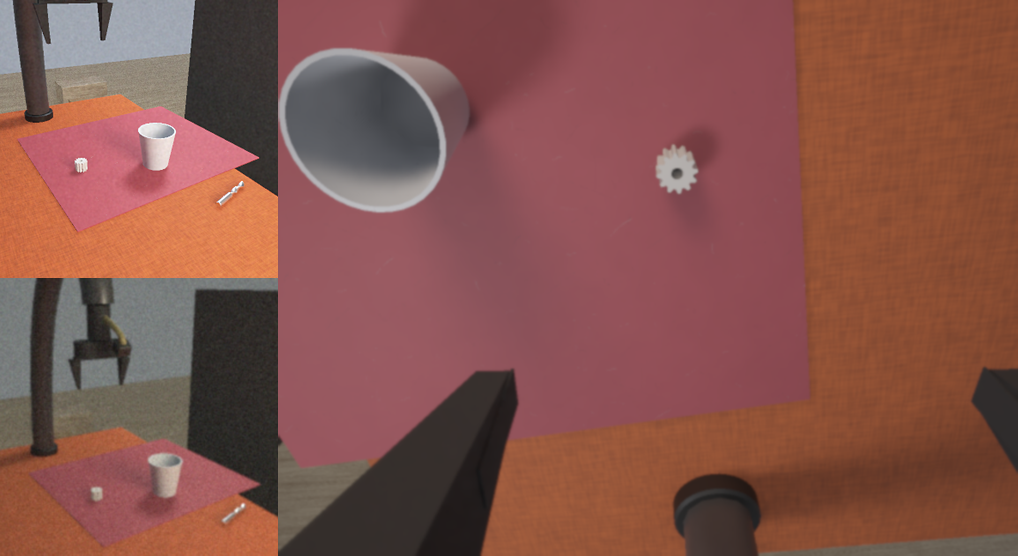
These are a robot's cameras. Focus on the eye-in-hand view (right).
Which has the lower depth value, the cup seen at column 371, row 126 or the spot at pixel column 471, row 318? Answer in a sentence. Of the two, the cup seen at column 371, row 126 and the spot at pixel column 471, row 318, the one nearest the camera is the cup seen at column 371, row 126.
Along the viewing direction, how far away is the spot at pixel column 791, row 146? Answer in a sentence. Along the camera's viewing axis, the spot at pixel column 791, row 146 is 39.1 cm out.
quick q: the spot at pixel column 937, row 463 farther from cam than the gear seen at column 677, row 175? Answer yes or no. yes
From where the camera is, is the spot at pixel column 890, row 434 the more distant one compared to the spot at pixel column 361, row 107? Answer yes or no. yes
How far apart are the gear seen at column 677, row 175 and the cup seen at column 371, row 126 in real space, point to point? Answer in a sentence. Measured in 3D, the distance from the gear seen at column 677, row 175 to the cup seen at column 371, row 126 is 21.0 cm.
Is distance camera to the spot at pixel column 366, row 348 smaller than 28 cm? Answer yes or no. no
